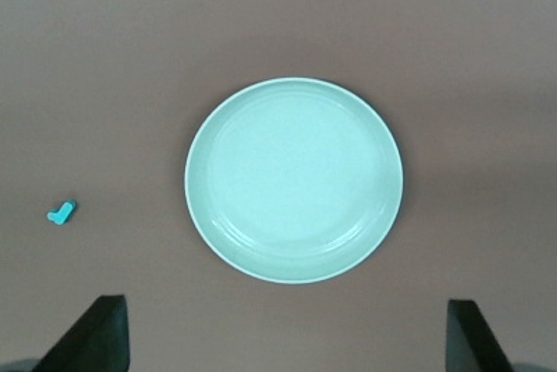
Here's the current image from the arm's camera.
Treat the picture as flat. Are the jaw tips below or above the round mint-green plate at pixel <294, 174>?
below
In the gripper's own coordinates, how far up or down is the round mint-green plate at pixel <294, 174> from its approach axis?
3.9cm down
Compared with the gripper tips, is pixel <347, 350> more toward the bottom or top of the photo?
bottom
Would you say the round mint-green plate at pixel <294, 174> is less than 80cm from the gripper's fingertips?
yes
